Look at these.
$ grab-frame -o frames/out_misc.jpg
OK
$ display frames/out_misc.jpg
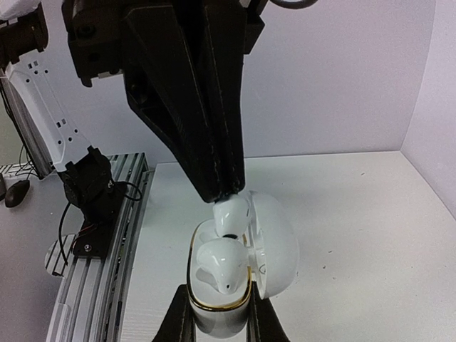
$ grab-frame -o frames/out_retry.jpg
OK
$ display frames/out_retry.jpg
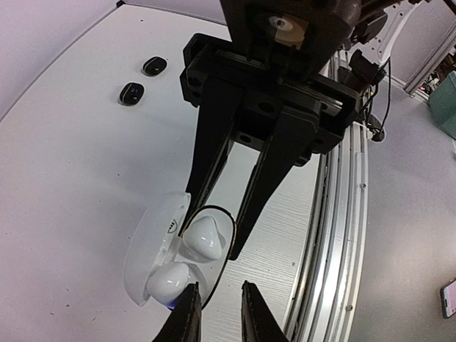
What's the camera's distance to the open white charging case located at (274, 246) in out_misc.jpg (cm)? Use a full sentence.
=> Along the camera's viewing axis, the open white charging case located at (274, 246) in out_misc.jpg is 7.8 cm out.
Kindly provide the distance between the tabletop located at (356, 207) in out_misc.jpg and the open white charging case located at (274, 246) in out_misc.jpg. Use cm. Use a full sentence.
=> distance from the tabletop located at (356, 207) in out_misc.jpg to the open white charging case located at (274, 246) in out_misc.jpg is roughly 46.5 cm
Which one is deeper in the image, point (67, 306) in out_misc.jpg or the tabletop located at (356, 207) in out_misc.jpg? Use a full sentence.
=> Comparing how far the tabletop located at (356, 207) in out_misc.jpg and point (67, 306) in out_misc.jpg are from the camera, the farther is the tabletop located at (356, 207) in out_misc.jpg.
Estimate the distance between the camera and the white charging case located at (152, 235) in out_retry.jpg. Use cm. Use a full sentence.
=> The white charging case located at (152, 235) in out_retry.jpg is at a depth of 9.3 cm.
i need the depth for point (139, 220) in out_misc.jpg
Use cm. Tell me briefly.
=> Point (139, 220) in out_misc.jpg sits 46.2 cm from the camera.
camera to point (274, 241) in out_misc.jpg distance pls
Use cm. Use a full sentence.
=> From the lens, point (274, 241) in out_misc.jpg is about 7.9 cm away.
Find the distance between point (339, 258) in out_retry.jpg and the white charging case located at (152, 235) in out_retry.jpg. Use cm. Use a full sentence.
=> Between point (339, 258) in out_retry.jpg and the white charging case located at (152, 235) in out_retry.jpg, the distance is 39.8 cm.
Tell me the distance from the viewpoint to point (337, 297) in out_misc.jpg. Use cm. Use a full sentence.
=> Measured from the camera, point (337, 297) in out_misc.jpg is 31.6 cm away.
